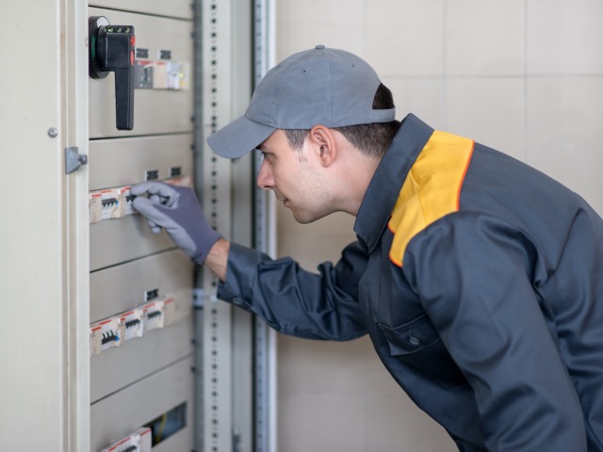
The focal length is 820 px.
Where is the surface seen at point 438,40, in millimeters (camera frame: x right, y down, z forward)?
(371, -503, 2216)

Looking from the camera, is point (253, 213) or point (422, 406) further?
point (253, 213)

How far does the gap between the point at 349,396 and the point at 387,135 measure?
114 centimetres

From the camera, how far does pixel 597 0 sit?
6.95 ft

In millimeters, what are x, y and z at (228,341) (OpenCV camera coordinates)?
(-197, 312, 2209)

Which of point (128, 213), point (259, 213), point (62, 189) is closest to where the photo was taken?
point (62, 189)

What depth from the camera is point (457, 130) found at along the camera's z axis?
2231 mm

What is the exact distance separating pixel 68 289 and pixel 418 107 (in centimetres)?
115

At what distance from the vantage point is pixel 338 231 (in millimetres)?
2380

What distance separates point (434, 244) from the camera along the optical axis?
3.96ft

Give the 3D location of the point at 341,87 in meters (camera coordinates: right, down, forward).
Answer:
(0.07, -0.25, 1.48)

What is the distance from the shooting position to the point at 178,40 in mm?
2019

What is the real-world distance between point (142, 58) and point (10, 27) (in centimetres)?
41

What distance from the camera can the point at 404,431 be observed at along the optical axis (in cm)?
240

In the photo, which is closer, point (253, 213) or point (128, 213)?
point (128, 213)

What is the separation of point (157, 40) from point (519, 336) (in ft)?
3.78

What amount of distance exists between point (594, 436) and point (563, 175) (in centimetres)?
101

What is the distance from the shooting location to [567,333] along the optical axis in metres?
1.31

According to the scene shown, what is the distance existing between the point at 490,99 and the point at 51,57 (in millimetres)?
1221

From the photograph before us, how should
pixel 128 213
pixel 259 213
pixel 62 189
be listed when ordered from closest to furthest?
pixel 62 189 → pixel 128 213 → pixel 259 213

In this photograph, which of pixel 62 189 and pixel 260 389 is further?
pixel 260 389

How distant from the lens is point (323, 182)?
1.52 m

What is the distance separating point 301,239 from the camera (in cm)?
239
